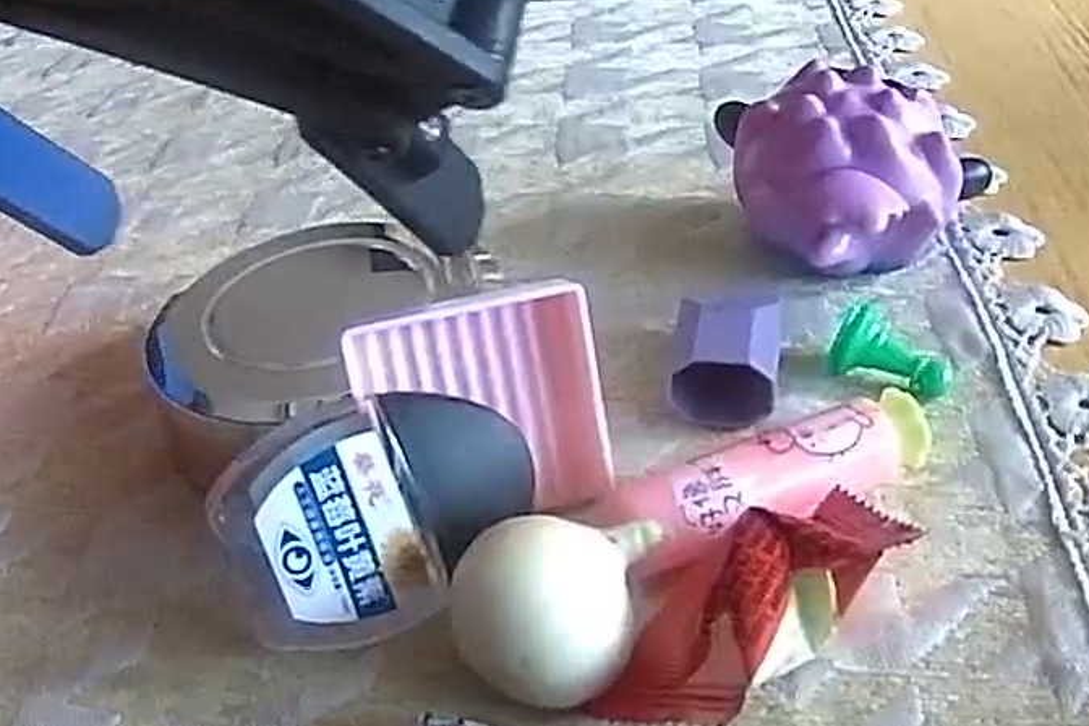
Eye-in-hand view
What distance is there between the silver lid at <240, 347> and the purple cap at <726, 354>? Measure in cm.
9.5
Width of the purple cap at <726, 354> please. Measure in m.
0.021
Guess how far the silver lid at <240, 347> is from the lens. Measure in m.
0.233
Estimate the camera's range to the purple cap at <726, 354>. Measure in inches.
9.1
